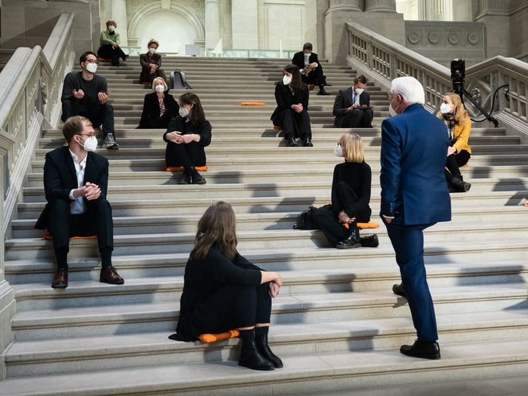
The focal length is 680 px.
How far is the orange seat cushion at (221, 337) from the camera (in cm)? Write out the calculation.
Edge pixels: (198, 339), (239, 333)
Physical span ≈ 28.5 cm
Span in pixels = √((239 - 198)² + (339 - 333)²) = 41 px
Distance from the camera = focal length · physical span / span in pixels = 680 · 28.5 / 41 = 472.7 cm
